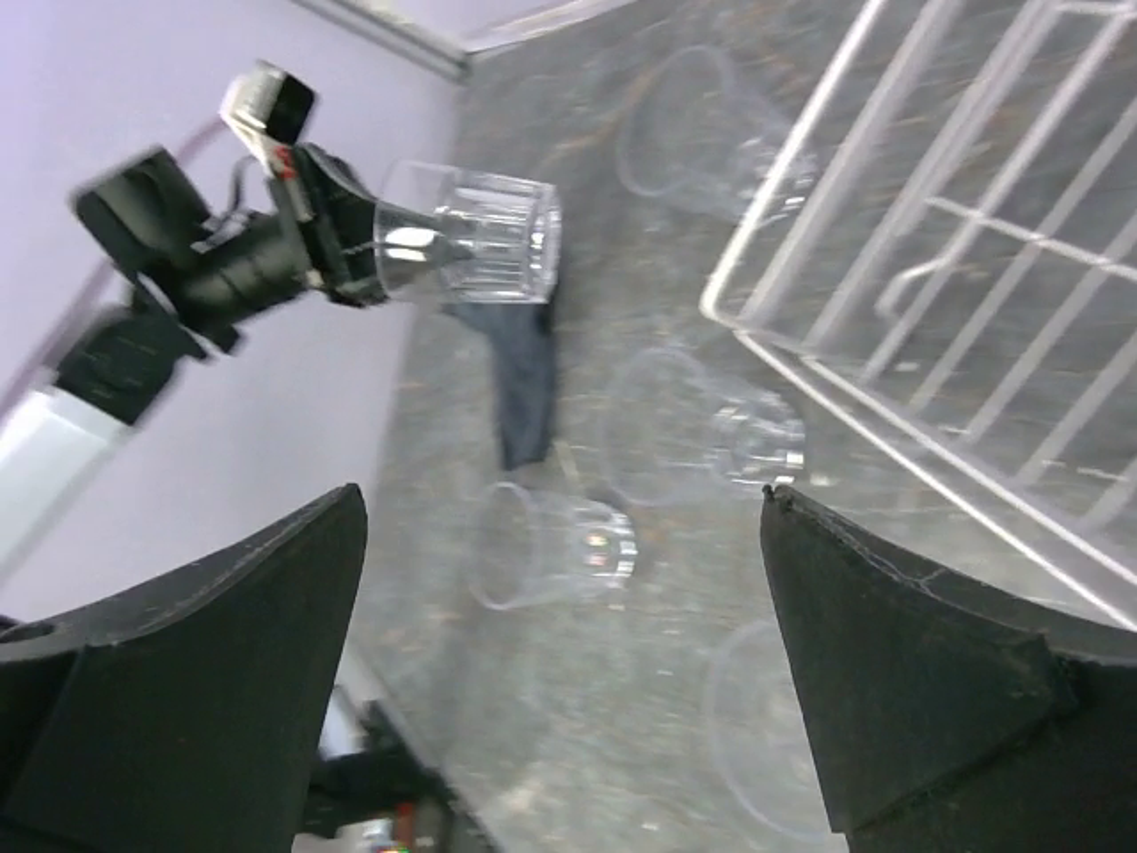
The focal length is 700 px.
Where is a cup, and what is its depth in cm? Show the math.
Position in the image: (542, 546)
Endpoints: (549, 600), (559, 494)
Size in pixels = √((559 − 549)² + (600 − 494)²) = 106 px
Physical size ≈ 8.5 cm
Distance from the camera = focal length × physical size / size in pixels = 700 × 8.5 / 106 = 56.1 cm
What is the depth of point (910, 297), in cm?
35.5
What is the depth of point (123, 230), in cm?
41.1
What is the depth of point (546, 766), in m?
0.527
